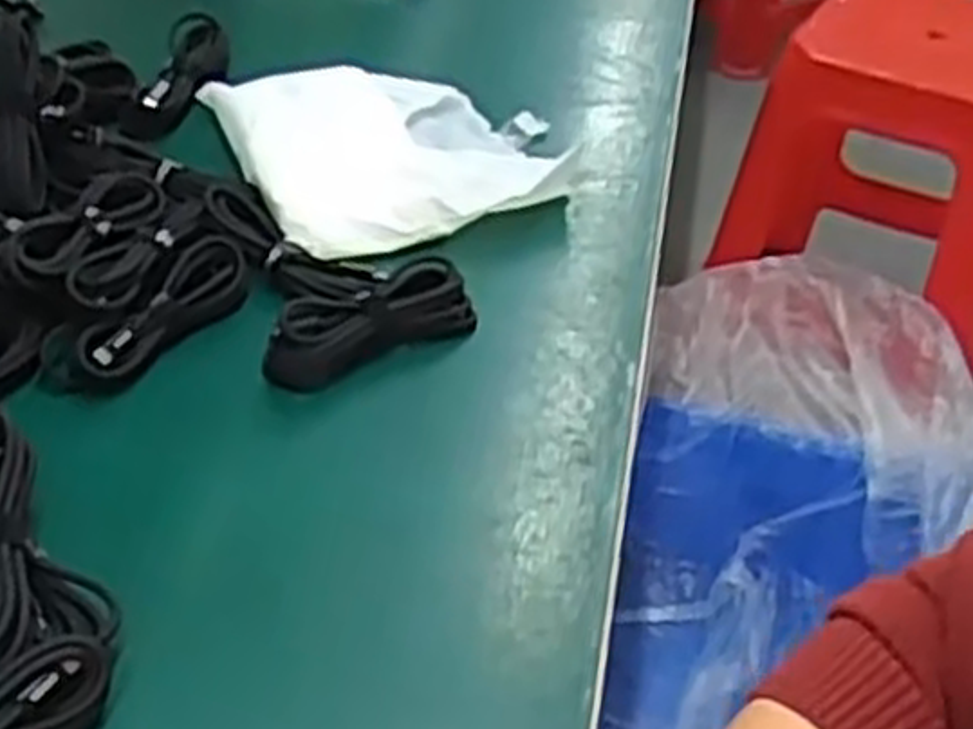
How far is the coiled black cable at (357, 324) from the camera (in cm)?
65.1
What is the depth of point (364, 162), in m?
0.763
